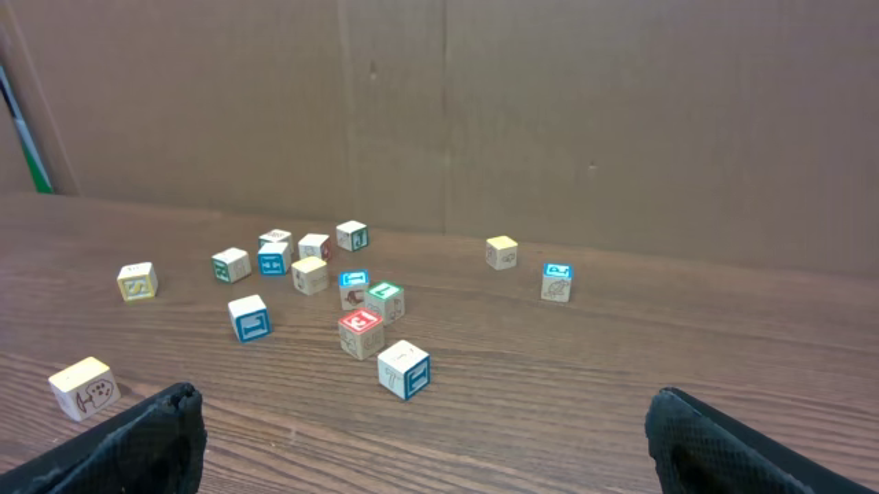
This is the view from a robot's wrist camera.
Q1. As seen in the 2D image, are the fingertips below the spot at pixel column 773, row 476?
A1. No.

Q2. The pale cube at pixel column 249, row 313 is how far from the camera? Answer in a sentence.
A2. Measured from the camera, the pale cube at pixel column 249, row 313 is 41.7 cm away.

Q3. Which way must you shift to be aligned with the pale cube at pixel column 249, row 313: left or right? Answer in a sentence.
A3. To center on the pale cube at pixel column 249, row 313, the arm must translate left.

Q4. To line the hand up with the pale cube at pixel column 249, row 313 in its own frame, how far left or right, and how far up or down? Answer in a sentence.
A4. The sideways and vertical offset from the gripper's axis to the pale cube at pixel column 249, row 313 is 17.7 cm to the left and 16.1 cm down.

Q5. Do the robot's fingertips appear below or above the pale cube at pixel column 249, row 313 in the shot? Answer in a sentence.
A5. The robot's fingertips appear below the pale cube at pixel column 249, row 313 in the shot.

